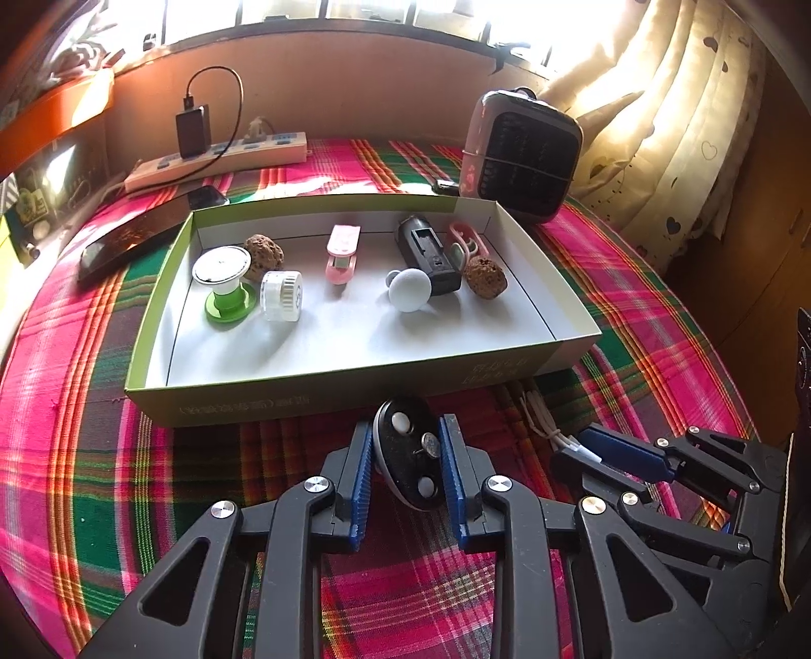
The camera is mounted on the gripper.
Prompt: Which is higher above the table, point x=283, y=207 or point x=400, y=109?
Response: It's point x=400, y=109.

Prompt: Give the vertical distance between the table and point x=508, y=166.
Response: Its height is 0.061 m.

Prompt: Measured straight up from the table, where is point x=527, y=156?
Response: Its height is 0.076 m.

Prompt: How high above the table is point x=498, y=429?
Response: Its height is 0.000 m.

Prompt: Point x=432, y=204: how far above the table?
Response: It's 0.031 m up.

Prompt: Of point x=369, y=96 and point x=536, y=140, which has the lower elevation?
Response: It's point x=369, y=96.

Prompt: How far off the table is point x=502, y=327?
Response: It's 0.000 m up.

